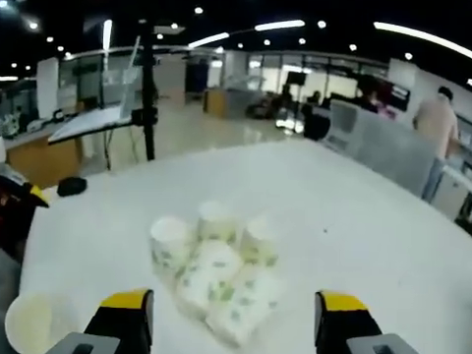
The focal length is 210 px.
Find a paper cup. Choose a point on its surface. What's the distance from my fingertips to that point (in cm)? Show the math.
Where the fingertips would meet: pixel (248, 286), depth ≈ 12.8 cm
Paper cup: pixel (217, 222), depth ≈ 28.1 cm
Ahead = object depth - fingertip depth = 28.1 - 12.8 = 15.3 cm
Right of the fingertips ≈ -3.0 cm
Down from the fingertips ≈ -2.6 cm
Total distance = sqrt(ahead^2 + right^2 + down^2) = sqrt(15.3^2 + (-3.0)^2 + (-2.6)^2) = 15.8 cm
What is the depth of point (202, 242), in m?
0.279
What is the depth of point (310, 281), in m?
0.299
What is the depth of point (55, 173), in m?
1.303
